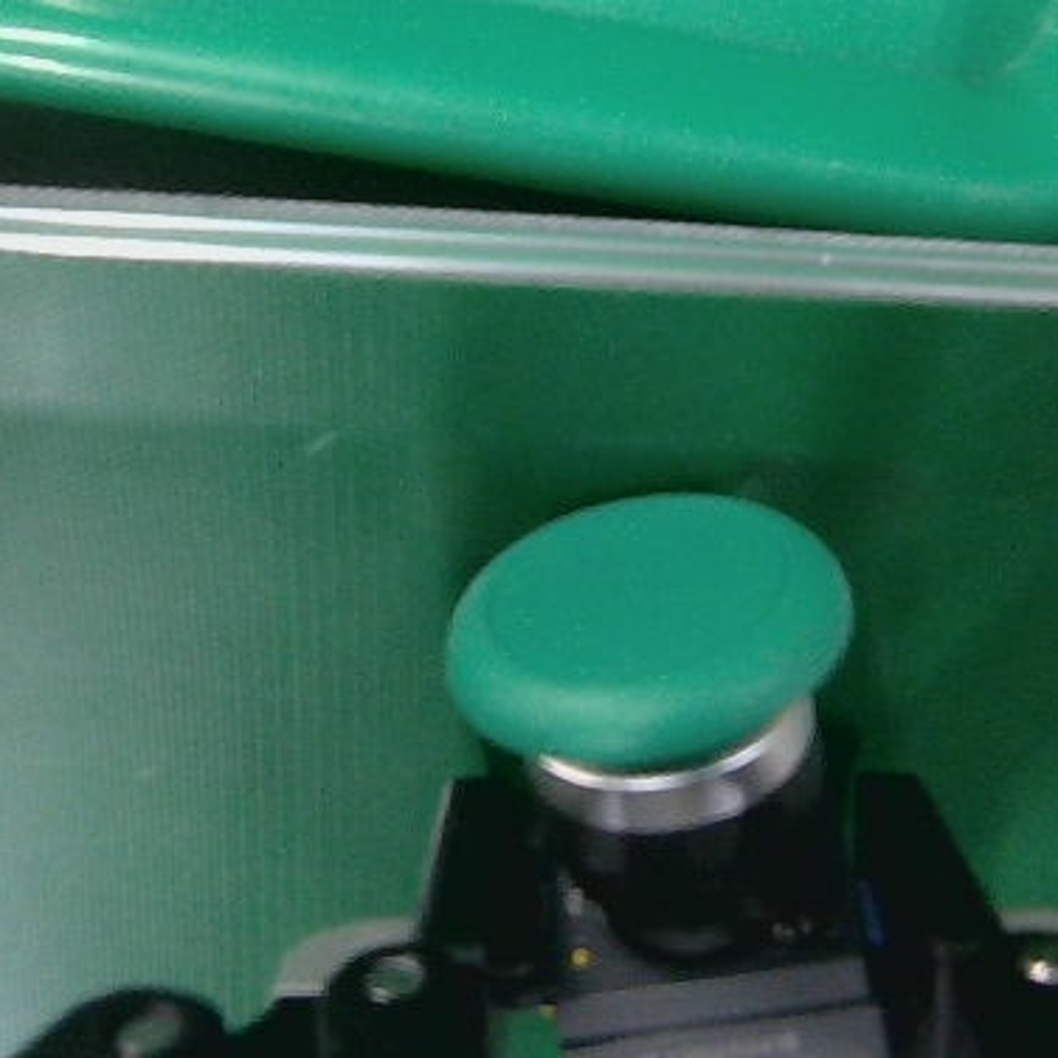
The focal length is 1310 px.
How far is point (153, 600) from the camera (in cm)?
14.4
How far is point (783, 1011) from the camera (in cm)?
10.8
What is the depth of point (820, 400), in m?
0.136
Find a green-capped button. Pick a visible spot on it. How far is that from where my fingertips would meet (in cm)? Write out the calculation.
Where the fingertips would meet: at (681, 854), depth ~ 16.0 cm
Green-capped button: at (631, 637), depth ~ 12.4 cm
Ahead = object depth - fingertip depth = 12.4 - 16.0 = -3.6 cm
Right of the fingertips ~ -0.7 cm
Down from the fingertips ~ -3.4 cm
Total distance = sqrt(ahead**2 + right**2 + down**2) = sqrt((-3.6)**2 + (-0.7)**2 + (-3.4)**2) = 5.0 cm
